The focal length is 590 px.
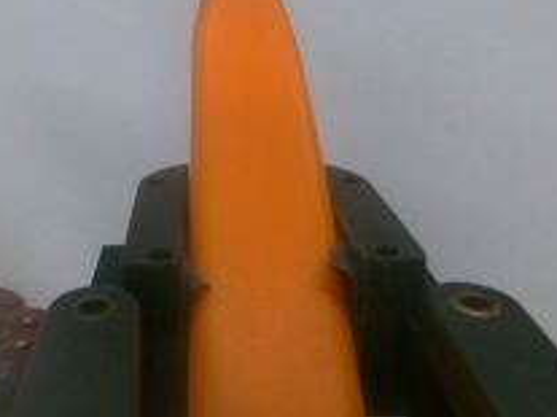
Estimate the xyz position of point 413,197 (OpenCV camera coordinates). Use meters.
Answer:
(0.042, -0.004, 0.197)

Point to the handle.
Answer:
(259, 127)

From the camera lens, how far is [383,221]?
0.087m

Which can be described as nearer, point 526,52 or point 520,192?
point 520,192

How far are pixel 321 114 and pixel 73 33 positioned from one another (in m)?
0.108

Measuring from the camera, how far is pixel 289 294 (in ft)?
0.263

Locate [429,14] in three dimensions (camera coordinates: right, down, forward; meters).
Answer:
(0.068, -0.089, 0.274)

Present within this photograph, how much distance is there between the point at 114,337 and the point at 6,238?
11.6cm

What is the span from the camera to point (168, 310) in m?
0.077

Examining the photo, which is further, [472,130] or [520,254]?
[472,130]

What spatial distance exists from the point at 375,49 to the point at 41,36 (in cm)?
14.0

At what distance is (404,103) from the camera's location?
0.751 feet

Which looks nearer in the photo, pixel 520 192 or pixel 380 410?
pixel 380 410

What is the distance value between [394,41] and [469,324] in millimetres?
208

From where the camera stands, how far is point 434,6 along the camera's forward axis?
11.02 inches

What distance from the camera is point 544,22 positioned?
0.281m

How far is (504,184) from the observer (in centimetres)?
20.8

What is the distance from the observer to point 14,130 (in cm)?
19.1
